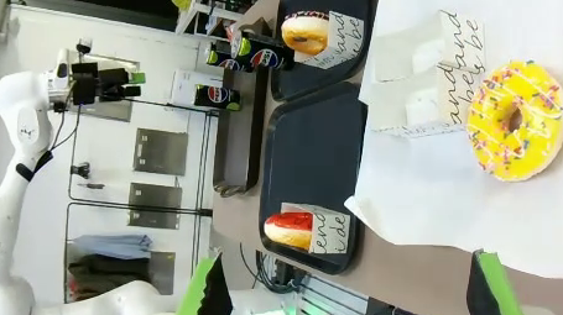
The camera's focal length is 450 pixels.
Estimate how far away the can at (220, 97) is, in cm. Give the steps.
Real size ≈ 9.1 cm
Opposite edges: (196, 95), (239, 100)
Size in the image = √((239 − 196)² + (100 − 95)²) = 43 px
Depth = focal length × real size / size in the image = 450 × 9.1 / 43 = 95.2 cm
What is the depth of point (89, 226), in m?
3.329
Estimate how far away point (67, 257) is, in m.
3.231
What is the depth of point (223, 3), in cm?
242.1
